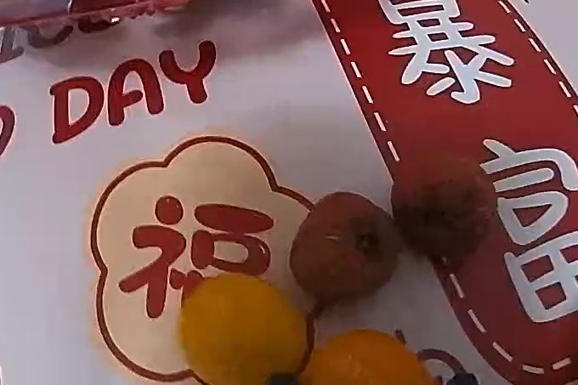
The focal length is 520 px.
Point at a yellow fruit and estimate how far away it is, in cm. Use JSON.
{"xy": [241, 332], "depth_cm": 12.9}
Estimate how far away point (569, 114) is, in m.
0.205
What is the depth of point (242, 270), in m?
0.161
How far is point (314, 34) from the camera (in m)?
0.202
